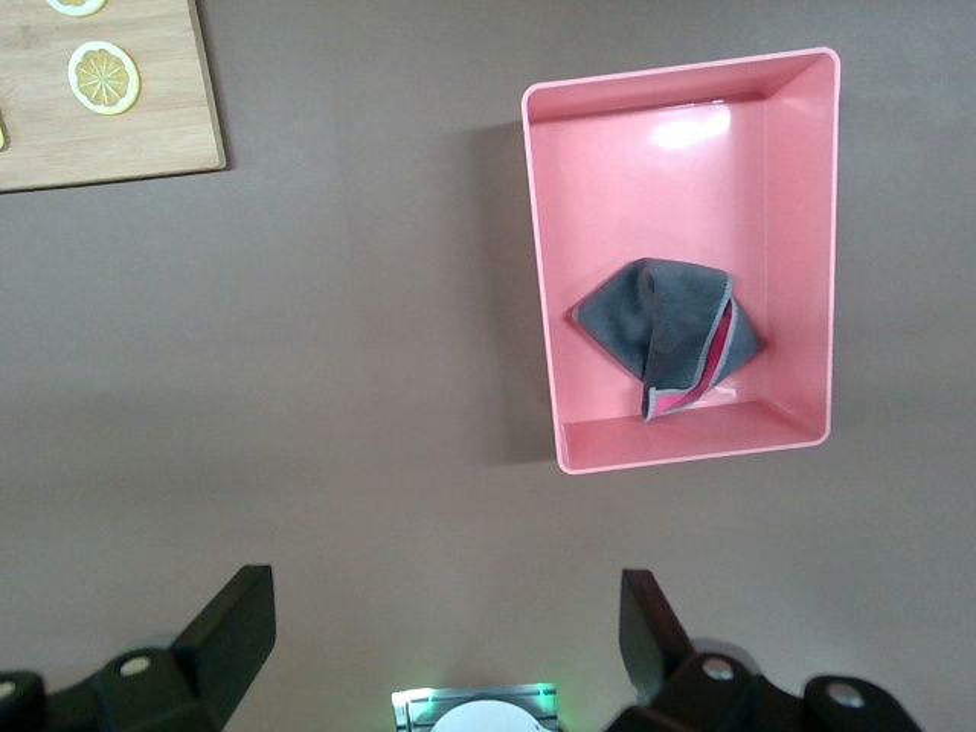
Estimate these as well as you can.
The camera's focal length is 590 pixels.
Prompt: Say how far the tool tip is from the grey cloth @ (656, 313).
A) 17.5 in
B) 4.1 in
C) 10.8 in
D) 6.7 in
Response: A)

